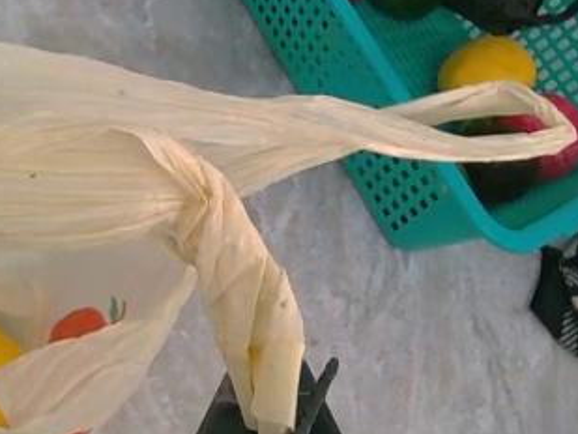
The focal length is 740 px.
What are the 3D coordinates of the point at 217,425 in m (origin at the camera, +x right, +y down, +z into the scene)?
(-0.007, 0.021, 0.076)

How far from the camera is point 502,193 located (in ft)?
1.71

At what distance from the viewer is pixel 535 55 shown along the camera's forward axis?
0.59m

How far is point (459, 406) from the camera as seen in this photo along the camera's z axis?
18.76 inches

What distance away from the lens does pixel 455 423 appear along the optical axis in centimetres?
46.9

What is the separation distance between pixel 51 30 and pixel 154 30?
2.80 inches

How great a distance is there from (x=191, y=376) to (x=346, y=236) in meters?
0.15

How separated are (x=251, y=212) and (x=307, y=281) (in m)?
0.06

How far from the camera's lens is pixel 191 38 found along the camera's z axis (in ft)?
1.63

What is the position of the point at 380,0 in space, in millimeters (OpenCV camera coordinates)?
(75, -176, 587)

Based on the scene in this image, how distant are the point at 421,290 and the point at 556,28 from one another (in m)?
0.25

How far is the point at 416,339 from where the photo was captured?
482mm

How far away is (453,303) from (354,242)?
83mm

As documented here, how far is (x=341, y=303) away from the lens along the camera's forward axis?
46.6 cm

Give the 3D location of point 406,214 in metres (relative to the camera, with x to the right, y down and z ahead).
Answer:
(0.074, -0.003, 0.471)

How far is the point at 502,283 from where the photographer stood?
21.28 inches

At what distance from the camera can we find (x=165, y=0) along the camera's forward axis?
50.1cm
